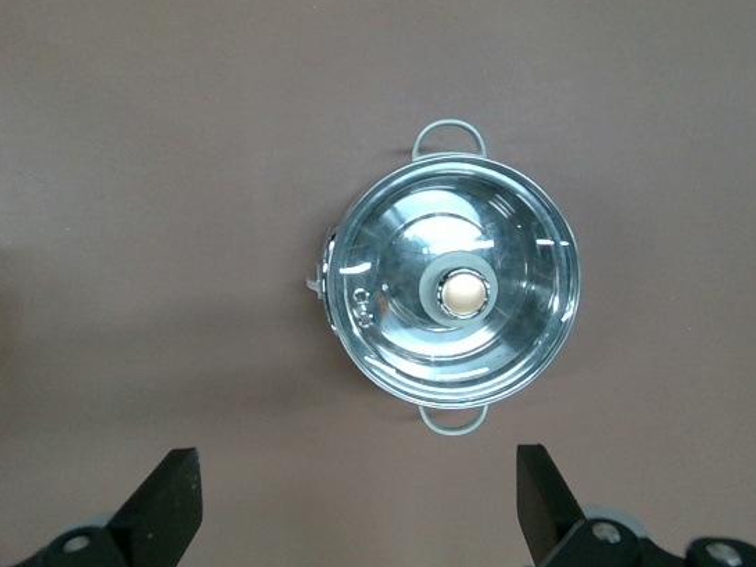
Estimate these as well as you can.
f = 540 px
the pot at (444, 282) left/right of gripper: right
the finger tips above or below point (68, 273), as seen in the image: below
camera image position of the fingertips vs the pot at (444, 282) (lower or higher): lower
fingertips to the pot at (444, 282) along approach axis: 0.307 m
